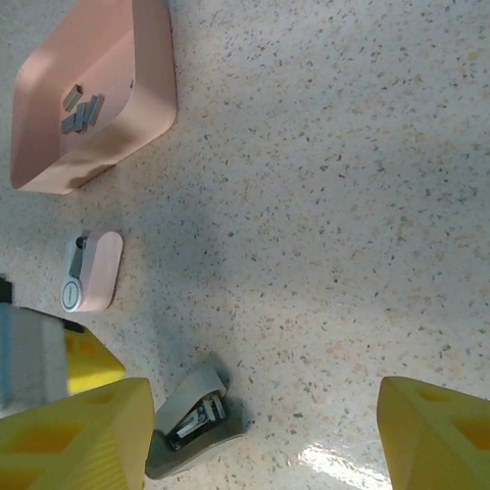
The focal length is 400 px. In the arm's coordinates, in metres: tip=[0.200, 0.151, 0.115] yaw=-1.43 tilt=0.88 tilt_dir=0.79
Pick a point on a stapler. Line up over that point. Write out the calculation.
Stapler: at (191, 413)
Spot straight below the gripper: (405, 365)
Gap right in the image ≈ -0.114 m
Gap up in the image ≈ -0.030 m
Image right, in the arm's axes = (cos(yaw), sin(yaw)) = (cos(-1.43), sin(-1.43)) = (0.140, -0.990)
Image up, in the arm's axes = (-sin(yaw), cos(yaw)) = (0.990, 0.140)
Move = gap right · image right + gap up · image up = -0.114 · (0.140, -0.990) + (-0.030) · (0.990, 0.140) = (-0.046, 0.109) m
Goal = tip + move = (0.200, 0.151) + (-0.046, 0.109) = (0.154, 0.260) m
Distance to move = √((-0.046)² + 0.109²) = 0.118 m
Lined up already (within 0.02 m)? 0.118 ≥ 0.02, so no
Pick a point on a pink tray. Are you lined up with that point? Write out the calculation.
Pink tray: at (153, 71)
Spot straight below the gripper: (405, 365)
Gap right in the image ≈ -0.147 m
Gap up in the image ≈ 0.191 m
Image right, in the arm's axes = (cos(yaw), sin(yaw)) = (cos(-1.43), sin(-1.43)) = (0.140, -0.990)
Image up, in the arm's axes = (-sin(yaw), cos(yaw)) = (0.990, 0.140)
Move = gap right · image right + gap up · image up = -0.147 · (0.140, -0.990) + 0.191 · (0.990, 0.140) = (0.169, 0.172) m
Goal = tip + move = (0.200, 0.151) + (0.169, 0.172) = (0.369, 0.323) m
Distance to move = √(0.169² + 0.172²) = 0.241 m
Lined up (within 0.02 m)? 0.241 ≥ 0.02, so no
